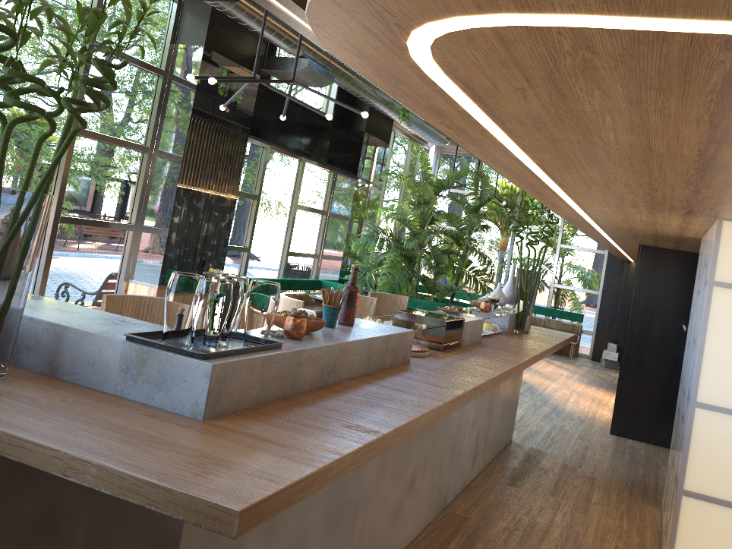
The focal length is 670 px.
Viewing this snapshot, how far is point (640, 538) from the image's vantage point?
4.32m

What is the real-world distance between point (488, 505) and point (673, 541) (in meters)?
1.28

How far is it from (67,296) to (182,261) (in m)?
1.14

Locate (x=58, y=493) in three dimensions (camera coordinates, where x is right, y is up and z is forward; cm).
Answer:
(-86, -61, 207)

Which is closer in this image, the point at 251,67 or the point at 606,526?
the point at 606,526

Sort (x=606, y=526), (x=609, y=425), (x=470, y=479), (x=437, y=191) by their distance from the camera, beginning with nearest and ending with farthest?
(x=606, y=526)
(x=470, y=479)
(x=609, y=425)
(x=437, y=191)

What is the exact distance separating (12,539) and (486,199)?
29.0 feet

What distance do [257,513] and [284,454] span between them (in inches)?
11.6

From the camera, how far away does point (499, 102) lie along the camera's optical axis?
1.80 metres

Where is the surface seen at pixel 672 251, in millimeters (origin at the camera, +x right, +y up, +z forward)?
(3209, 228, 6805)

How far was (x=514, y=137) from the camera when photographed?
2.26 meters

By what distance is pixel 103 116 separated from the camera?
6.61 meters

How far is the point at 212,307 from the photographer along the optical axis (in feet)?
6.36

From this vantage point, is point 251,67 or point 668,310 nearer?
point 668,310

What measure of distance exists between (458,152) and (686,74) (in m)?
13.3

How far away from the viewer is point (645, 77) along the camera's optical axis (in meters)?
1.33

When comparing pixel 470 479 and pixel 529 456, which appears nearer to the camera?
pixel 470 479

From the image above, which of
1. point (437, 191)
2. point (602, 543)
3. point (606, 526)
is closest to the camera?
point (602, 543)

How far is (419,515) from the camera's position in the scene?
12.8 ft

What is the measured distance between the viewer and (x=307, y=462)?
167cm

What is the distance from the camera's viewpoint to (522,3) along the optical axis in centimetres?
107

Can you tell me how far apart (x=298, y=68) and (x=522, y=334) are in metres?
4.13

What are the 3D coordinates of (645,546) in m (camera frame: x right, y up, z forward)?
(1.75, -1.69, 4.21)
